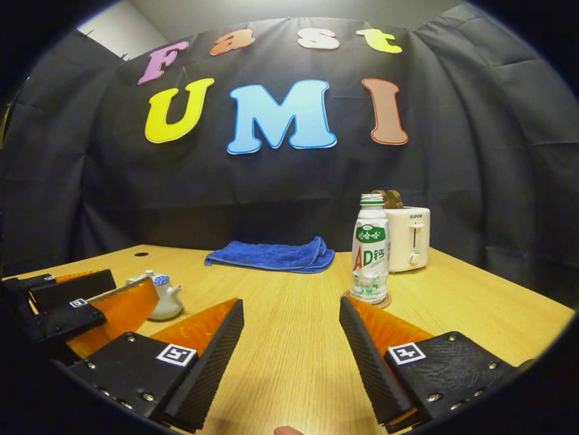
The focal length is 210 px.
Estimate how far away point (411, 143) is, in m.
0.62
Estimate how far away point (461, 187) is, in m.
0.57
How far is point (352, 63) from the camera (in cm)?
61.3
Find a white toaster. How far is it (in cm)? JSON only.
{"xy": [410, 237], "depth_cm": 40.4}
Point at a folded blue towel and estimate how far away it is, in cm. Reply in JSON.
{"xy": [271, 257], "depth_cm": 53.3}
